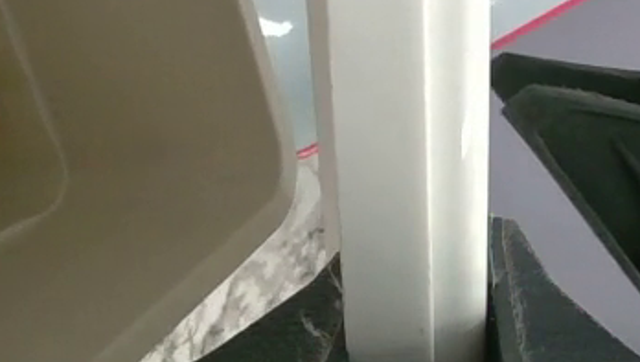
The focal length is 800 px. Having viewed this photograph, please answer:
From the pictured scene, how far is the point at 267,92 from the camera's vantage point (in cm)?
31.6

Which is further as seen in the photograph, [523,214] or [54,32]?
[523,214]

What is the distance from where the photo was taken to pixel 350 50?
8.0 centimetres

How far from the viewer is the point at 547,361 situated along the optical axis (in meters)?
0.078

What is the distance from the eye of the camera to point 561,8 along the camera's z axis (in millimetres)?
546

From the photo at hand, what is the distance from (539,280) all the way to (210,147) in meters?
0.238

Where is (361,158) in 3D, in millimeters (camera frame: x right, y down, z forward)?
(4, -2, 82)

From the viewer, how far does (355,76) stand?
8.0 centimetres

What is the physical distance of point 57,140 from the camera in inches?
14.11

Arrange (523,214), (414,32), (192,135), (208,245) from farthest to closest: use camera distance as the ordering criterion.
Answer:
1. (523,214)
2. (192,135)
3. (208,245)
4. (414,32)

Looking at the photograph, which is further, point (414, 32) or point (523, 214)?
point (523, 214)

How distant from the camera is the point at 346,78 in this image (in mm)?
80

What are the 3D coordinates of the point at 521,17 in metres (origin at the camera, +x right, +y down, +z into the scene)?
(0.141, -0.115, 0.538)

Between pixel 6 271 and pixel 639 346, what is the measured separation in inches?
26.63

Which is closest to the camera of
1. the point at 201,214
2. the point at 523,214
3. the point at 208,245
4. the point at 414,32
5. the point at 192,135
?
the point at 414,32

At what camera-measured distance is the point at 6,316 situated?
27.7 cm

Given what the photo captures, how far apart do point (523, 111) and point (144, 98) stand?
0.160 metres

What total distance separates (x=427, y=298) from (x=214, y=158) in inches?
9.94

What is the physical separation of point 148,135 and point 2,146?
5.9cm

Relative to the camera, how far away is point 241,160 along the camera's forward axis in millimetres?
327

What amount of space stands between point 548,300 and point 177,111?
25.3 cm

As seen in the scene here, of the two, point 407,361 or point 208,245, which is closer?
point 407,361

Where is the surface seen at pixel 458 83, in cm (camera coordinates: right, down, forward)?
(1.5, -1.0, 8.2)
